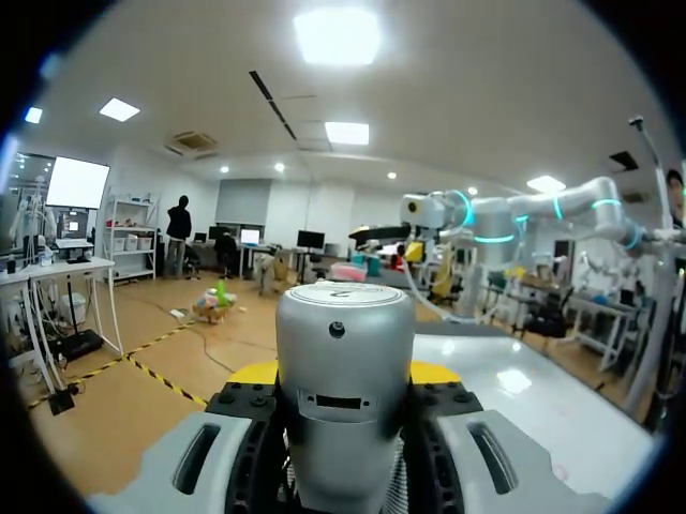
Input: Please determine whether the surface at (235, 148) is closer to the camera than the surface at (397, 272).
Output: no
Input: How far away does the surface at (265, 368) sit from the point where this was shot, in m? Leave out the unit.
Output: 0.09
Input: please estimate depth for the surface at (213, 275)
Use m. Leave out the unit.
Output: 4.60
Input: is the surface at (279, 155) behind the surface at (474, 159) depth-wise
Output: yes
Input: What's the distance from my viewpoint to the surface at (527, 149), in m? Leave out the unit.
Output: 2.08
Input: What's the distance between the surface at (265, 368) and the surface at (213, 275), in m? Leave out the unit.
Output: 5.45
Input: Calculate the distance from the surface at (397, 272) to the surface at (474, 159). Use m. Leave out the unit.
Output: 2.36
